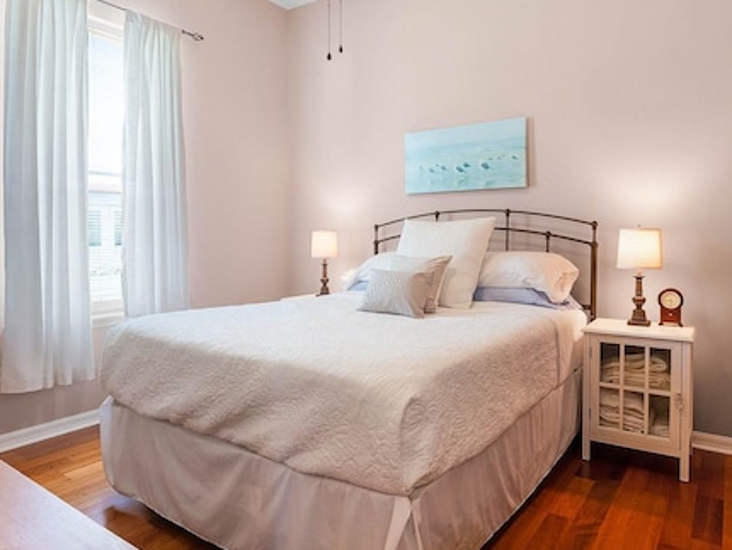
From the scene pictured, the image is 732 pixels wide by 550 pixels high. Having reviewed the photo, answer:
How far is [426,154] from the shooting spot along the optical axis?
141 inches

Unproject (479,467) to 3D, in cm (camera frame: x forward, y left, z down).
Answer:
(174, -36, 62)

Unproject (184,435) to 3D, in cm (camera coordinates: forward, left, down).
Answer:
(190, 66, 57)

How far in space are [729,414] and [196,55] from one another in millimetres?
3887

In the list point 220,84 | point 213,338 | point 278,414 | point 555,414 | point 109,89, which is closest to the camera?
point 278,414

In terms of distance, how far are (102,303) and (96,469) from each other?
1.07m

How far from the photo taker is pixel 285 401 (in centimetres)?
159

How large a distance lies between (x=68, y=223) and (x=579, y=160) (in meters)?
2.94

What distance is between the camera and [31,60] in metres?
2.61

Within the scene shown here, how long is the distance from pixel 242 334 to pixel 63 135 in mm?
1740

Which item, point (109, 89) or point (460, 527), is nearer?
point (460, 527)

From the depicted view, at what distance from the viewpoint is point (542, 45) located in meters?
3.16

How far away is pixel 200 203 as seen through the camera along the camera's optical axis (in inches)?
145

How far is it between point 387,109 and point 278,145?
1.04 meters

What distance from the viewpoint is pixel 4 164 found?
2.57 meters

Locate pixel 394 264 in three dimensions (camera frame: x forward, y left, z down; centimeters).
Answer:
(273, -14, -6)

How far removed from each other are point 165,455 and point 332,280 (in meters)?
2.39

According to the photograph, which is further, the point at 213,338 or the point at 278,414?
the point at 213,338

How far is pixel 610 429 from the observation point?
2.64 meters

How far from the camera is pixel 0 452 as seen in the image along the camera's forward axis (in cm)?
268

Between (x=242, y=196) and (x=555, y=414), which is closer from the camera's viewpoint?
(x=555, y=414)

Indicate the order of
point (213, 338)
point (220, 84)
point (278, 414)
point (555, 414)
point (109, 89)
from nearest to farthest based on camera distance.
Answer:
point (278, 414)
point (213, 338)
point (555, 414)
point (109, 89)
point (220, 84)

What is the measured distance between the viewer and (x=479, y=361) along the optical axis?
173 centimetres
